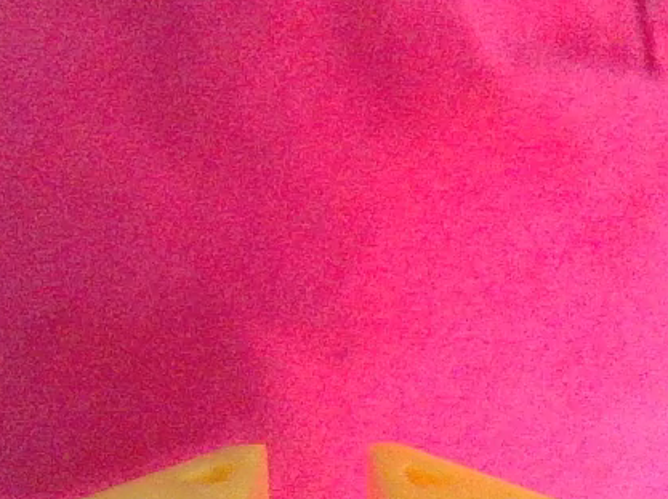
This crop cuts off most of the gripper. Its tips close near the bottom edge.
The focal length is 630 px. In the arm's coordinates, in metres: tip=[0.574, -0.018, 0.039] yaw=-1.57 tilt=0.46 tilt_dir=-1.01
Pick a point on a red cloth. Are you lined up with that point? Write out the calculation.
Red cloth: at (311, 157)
Spot straight below the gripper: (285, 436)
Gap right in the image ≈ 0.004 m
Gap up in the image ≈ 0.046 m
Image right, in the arm's axes = (cos(yaw), sin(yaw)) = (cos(-1.57), sin(-1.57)) = (0.001, -1.000)
Image up, in the arm's axes = (-sin(yaw), cos(yaw)) = (1.000, 0.001)
Move = gap right * image right + gap up * image up = 0.004 * (0.001, -1.000) + 0.046 * (1.000, 0.001) = (0.046, -0.004) m
Target = tip + move = (0.574, -0.018) + (0.046, -0.004) = (0.620, -0.022) m
Length of the move = sqrt(0.046^2 + (-0.004)^2) = 0.046 m
Lined up (within 0.02 m)? 0.046 >= 0.02, so no
